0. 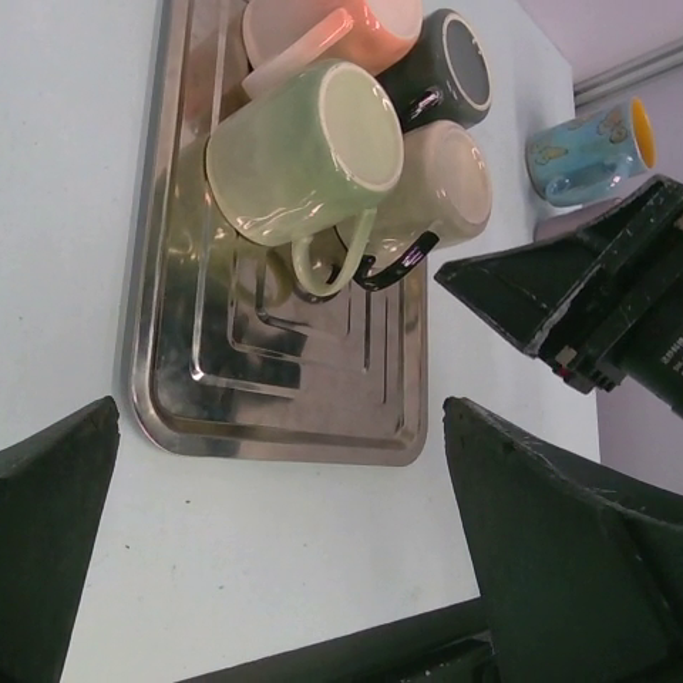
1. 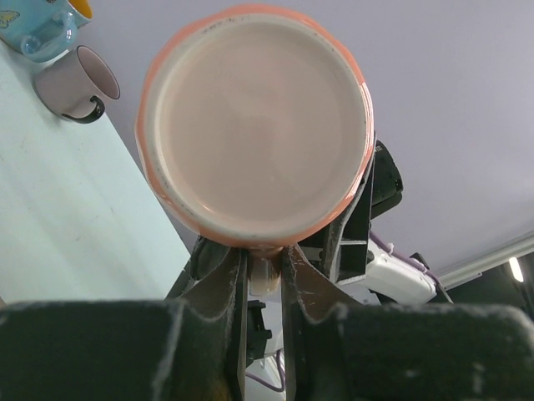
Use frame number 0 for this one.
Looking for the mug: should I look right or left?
right
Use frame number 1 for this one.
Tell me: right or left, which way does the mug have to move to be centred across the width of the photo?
right
